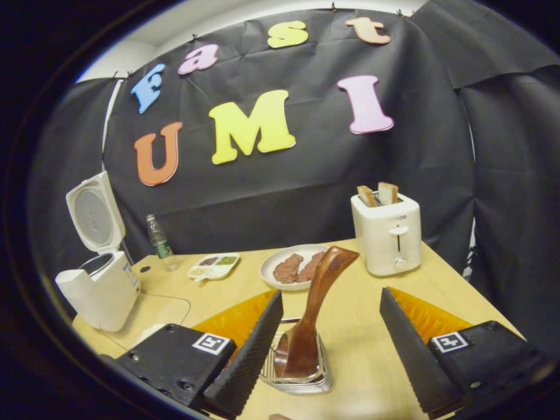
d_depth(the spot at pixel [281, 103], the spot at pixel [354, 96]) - 10.2 centimetres
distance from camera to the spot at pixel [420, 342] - 5.5 centimetres
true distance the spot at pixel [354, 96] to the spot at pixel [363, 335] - 83.7 centimetres
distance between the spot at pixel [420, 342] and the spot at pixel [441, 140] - 84.6 centimetres
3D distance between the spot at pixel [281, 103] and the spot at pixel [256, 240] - 65.2 centimetres
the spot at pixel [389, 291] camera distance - 11.9 centimetres
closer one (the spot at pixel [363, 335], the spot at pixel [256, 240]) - The spot at pixel [363, 335]
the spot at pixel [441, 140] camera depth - 56.0 centimetres
